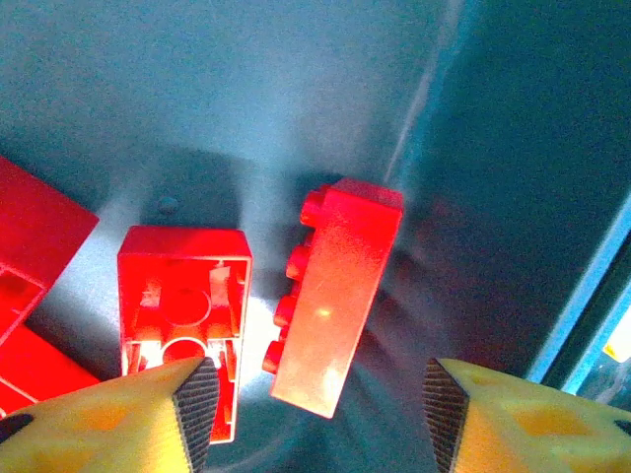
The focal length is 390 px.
> What's the distance to the red brick near (x=335, y=296) from the camera position in centimetres? Tell me briefly.
Estimated at 10.1 cm.
> How much further away from here is pixel (x=593, y=378) than pixel (x=185, y=115) in centimetres? Answer in a sentence.
Pixel (x=593, y=378) sits 9.6 cm further back.
> Could you check if pixel (x=194, y=442) is closer to the camera than 20 cm? (Y/N)
Y
> How far is the red brick near (x=335, y=296) located from pixel (x=152, y=304) in centimetres? Tell me briefly.
About 4.7 cm.
> Tell me the distance from the viewpoint to pixel (x=152, y=304). Measure in centimetres. Tell me briefly.
Approximately 9.7 cm.
> Are the camera and pixel (x=261, y=185) more than 19 cm apart? (Y/N)
N
> Quick one: depth of pixel (x=514, y=176) in centimetres? Tell me briefly.
9.2 cm from the camera.
> Is pixel (x=64, y=205) less than 7 cm away from where the picture was taken? (Y/N)
N
